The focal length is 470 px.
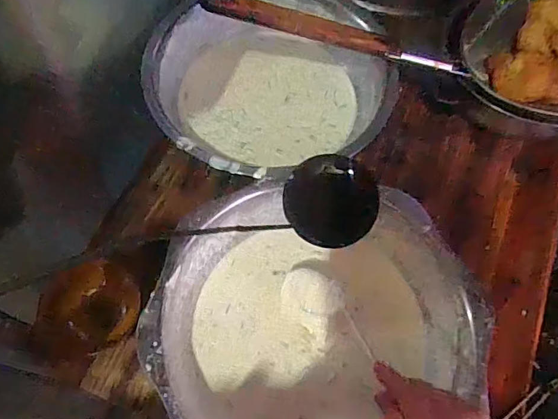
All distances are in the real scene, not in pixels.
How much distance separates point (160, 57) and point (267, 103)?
16.8 centimetres

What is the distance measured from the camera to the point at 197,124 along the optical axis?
66.9 centimetres

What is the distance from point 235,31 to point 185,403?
557mm

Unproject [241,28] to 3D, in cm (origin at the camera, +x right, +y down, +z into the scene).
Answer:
(-6.1, -29.0, 75.4)

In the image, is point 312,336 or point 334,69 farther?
point 334,69

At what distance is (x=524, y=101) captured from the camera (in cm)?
65.3

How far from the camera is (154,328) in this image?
0.475 metres

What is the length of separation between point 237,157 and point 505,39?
422 mm

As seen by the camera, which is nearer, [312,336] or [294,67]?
[312,336]

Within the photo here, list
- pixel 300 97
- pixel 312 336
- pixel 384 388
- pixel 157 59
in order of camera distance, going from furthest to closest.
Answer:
pixel 300 97 > pixel 157 59 > pixel 312 336 > pixel 384 388

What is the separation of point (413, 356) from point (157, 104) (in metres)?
0.445

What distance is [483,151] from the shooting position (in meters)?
0.707

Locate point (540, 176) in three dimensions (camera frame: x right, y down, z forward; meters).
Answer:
(0.374, -0.048, 0.689)

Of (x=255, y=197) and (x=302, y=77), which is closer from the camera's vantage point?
(x=255, y=197)

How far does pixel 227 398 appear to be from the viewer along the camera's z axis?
51.3cm

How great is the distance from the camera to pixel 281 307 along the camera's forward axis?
56.6 cm

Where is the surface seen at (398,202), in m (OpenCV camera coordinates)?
(0.146, -0.008, 0.582)

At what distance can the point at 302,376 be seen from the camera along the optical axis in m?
0.540

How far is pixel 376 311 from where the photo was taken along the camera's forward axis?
58.0cm

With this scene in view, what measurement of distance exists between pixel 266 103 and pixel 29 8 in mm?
331

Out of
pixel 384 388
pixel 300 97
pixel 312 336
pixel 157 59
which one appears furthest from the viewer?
pixel 300 97

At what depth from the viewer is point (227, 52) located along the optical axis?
745mm

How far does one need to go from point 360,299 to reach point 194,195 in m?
0.269
